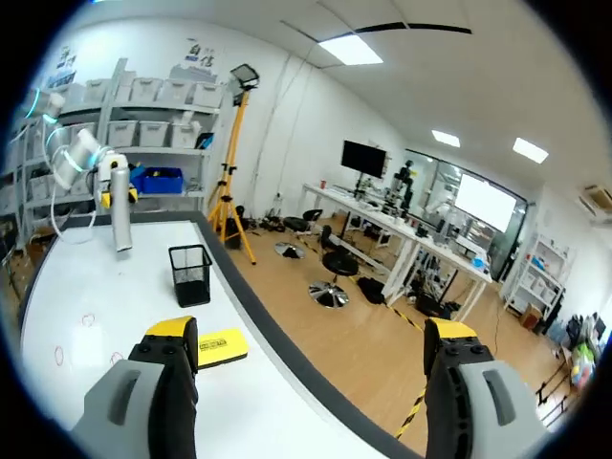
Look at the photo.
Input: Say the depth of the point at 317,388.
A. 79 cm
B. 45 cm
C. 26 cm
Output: C.
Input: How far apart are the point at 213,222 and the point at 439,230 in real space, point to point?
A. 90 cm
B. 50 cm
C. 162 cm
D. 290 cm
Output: D.
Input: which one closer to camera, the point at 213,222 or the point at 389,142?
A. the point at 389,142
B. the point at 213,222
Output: B.
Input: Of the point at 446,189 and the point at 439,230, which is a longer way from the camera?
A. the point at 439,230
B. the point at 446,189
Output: B.
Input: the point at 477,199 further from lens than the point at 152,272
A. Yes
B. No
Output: A.
